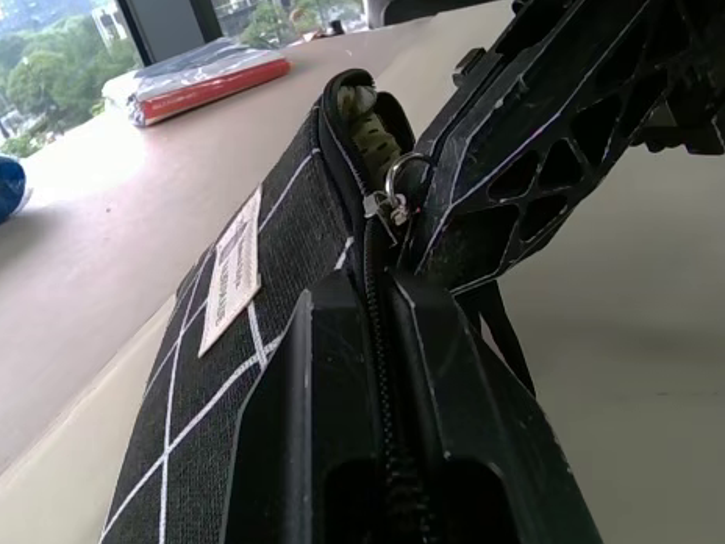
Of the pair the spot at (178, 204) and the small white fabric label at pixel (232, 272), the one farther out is the spot at (178, 204).
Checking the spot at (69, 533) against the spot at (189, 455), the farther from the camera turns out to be the spot at (69, 533).
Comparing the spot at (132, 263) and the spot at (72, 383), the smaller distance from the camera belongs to the spot at (72, 383).
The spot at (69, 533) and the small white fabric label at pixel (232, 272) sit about 0.09 meters from each other.
